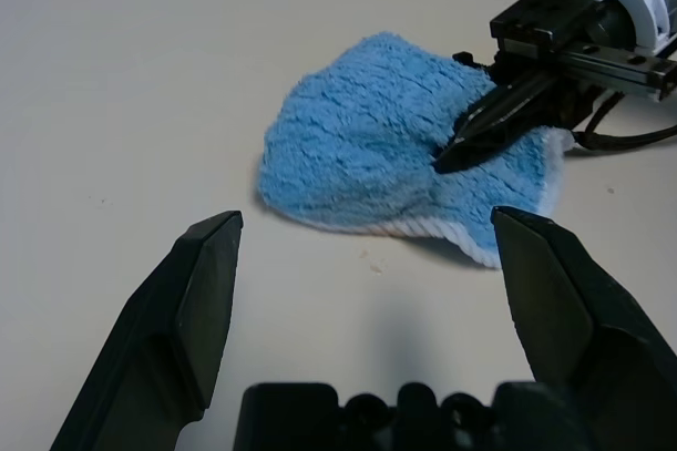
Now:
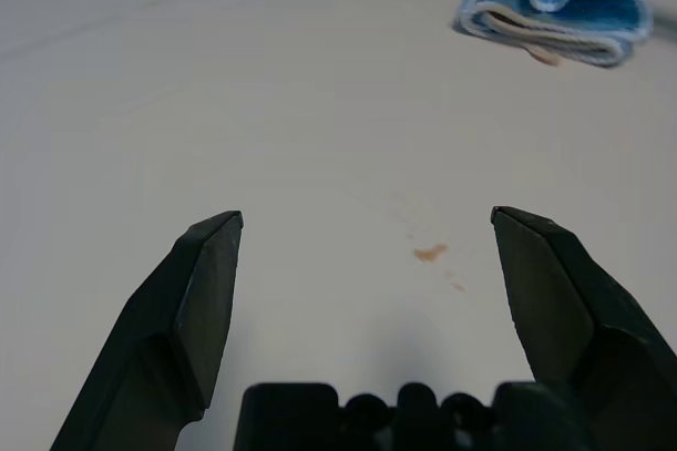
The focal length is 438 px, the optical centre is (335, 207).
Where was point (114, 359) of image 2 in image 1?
on the gripper
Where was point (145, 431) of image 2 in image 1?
on the gripper
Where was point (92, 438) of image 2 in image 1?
on the gripper
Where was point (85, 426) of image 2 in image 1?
on the gripper
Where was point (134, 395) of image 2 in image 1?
on the gripper
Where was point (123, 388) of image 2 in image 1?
on the gripper
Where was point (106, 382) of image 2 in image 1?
on the gripper
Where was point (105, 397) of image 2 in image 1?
on the gripper
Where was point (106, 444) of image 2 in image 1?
on the gripper
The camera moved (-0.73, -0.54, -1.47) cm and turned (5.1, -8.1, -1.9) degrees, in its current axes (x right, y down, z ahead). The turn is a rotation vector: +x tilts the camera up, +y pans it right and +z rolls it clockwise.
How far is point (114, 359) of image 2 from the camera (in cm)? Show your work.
In image 1: it moves with the camera, so can't triangulate
Estimated depth ≈ 7.1 cm
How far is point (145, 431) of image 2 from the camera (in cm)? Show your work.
In image 1: it moves with the camera, so can't triangulate
Estimated depth ≈ 7.5 cm
